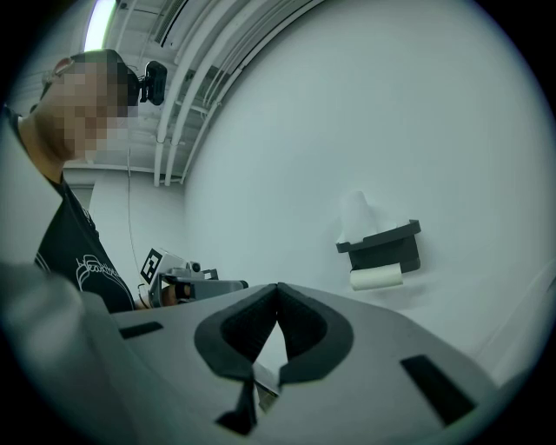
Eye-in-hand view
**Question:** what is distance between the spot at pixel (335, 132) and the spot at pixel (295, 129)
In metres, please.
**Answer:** That's roughly 0.167 metres.

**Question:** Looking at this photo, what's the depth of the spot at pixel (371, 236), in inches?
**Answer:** Approximately 8.6 inches.

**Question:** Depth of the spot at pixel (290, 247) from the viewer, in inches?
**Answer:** Maybe 18.3 inches.

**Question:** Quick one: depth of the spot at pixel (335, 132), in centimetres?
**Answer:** 34.7 centimetres.

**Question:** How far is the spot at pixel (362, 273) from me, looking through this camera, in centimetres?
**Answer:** It's about 22.8 centimetres away.

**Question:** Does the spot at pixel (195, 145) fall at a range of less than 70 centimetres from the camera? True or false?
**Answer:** False.

